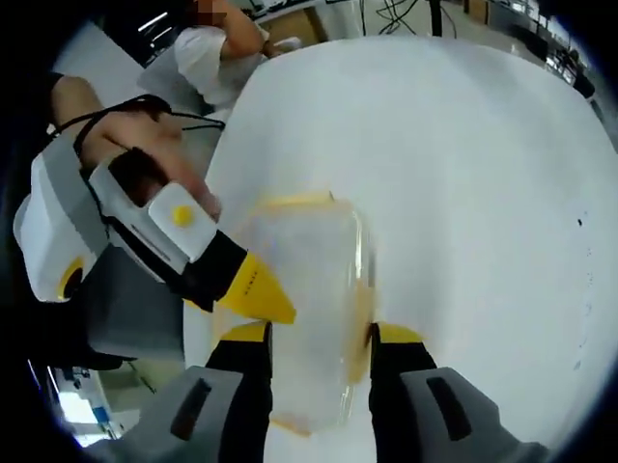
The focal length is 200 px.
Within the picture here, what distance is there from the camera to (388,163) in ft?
0.684

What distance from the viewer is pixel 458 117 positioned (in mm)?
193

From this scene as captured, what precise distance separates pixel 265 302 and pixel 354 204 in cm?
14.4

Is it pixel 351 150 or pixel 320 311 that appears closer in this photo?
pixel 320 311

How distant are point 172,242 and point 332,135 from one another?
0.233m

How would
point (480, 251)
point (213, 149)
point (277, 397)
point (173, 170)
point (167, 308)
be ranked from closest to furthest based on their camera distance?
point (173, 170) < point (480, 251) < point (277, 397) < point (167, 308) < point (213, 149)

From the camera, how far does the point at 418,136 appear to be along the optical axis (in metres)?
0.205

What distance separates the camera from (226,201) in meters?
0.276

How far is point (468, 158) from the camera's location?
178 mm

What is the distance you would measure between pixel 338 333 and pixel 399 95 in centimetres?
31.7

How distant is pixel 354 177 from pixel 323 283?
117mm

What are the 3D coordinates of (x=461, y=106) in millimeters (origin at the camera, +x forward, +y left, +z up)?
(195, -206, 184)

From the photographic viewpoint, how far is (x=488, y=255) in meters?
0.149

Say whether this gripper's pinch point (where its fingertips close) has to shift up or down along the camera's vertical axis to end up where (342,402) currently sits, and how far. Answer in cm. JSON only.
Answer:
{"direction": "down", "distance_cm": 11.6}

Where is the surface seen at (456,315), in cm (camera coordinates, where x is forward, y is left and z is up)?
(14.7, -12.9, -7.5)

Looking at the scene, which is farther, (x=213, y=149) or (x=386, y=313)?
(x=213, y=149)

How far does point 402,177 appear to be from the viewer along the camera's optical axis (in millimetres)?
199

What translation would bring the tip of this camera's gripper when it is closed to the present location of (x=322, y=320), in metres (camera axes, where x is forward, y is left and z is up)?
(0.060, 0.006, -0.028)

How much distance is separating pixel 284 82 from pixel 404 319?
0.445 m

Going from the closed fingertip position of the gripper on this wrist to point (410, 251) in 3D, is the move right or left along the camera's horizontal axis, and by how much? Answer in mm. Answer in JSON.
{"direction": "right", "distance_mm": 77}

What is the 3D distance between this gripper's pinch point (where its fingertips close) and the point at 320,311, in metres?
0.067

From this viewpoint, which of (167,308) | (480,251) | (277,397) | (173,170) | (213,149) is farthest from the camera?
(213,149)

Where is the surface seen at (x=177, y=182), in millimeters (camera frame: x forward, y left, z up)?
(71, 60, 22)

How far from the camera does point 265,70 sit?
383 mm

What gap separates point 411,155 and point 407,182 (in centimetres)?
3.7

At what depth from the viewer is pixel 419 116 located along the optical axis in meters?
0.212

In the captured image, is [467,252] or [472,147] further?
[472,147]
